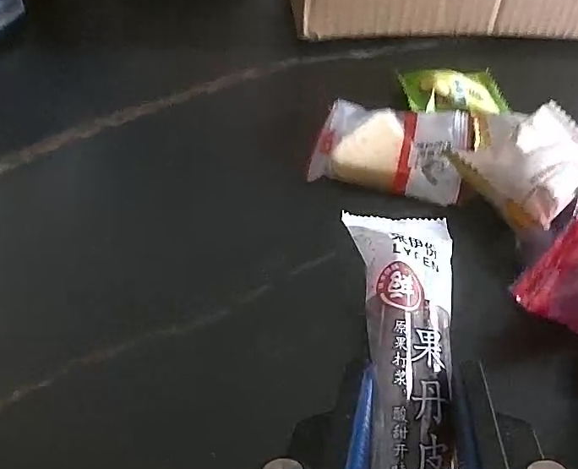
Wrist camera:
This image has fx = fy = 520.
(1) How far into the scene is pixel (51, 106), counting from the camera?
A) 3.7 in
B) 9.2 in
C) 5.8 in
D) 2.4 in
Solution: B)
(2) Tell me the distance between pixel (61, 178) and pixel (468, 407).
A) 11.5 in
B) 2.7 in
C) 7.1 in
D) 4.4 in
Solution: C)
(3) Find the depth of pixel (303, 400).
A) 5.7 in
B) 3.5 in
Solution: A)
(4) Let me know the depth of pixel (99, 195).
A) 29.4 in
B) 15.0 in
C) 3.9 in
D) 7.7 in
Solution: D)
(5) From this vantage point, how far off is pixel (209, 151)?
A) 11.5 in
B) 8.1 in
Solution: B)
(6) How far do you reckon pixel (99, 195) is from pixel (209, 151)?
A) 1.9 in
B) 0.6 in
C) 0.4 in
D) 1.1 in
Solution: A)
